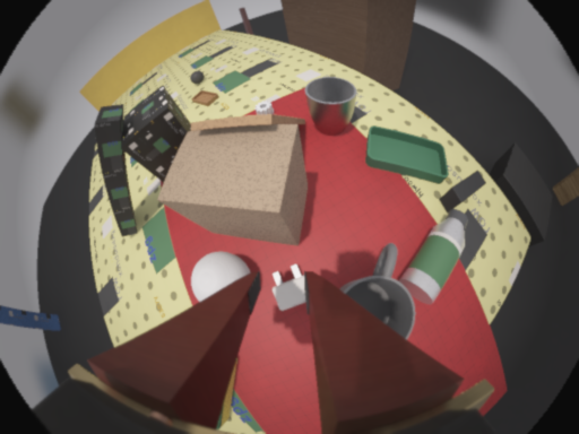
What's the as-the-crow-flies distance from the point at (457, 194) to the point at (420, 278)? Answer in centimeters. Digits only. 12.0
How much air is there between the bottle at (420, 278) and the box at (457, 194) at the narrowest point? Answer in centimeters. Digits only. 1.1
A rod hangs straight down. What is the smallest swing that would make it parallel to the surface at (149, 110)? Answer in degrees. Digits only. 90
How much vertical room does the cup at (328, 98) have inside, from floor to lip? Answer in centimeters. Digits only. 6.8
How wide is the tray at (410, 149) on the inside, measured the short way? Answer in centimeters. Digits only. 5.9
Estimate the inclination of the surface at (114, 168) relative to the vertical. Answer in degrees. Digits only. 0
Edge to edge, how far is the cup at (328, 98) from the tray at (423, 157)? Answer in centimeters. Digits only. 3.0
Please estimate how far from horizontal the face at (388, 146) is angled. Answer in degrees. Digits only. 0
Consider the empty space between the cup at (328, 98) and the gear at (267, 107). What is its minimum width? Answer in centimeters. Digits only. 7.3
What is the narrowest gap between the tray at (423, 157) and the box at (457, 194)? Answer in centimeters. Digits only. 1.8
